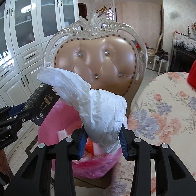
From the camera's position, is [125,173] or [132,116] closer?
[125,173]

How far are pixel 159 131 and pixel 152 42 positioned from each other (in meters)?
3.859

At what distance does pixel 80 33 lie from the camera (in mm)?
379

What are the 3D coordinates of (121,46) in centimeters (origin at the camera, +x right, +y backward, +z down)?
(10.9, -38.3, -24.8)

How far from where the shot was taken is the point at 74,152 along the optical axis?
65mm

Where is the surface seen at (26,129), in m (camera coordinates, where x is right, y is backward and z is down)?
(-1.063, -1.022, 0.450)

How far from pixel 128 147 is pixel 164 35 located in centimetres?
273.5

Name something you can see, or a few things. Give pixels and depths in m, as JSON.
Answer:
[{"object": "black box", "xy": [42, 102], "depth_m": 0.144}, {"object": "crumpled white plastic bag", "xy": [99, 111], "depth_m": 0.087}, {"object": "floral cloth", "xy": [178, 113], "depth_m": 0.244}]

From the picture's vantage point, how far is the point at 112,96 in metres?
0.101

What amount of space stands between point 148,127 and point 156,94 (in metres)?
0.173

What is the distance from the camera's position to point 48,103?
15.3cm

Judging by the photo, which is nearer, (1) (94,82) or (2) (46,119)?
(2) (46,119)

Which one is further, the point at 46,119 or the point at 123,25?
the point at 123,25

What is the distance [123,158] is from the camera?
0.179 metres

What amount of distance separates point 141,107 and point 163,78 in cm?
29.0

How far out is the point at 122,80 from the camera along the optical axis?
0.464m

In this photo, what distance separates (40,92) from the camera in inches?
5.77

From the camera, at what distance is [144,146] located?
0.062 meters
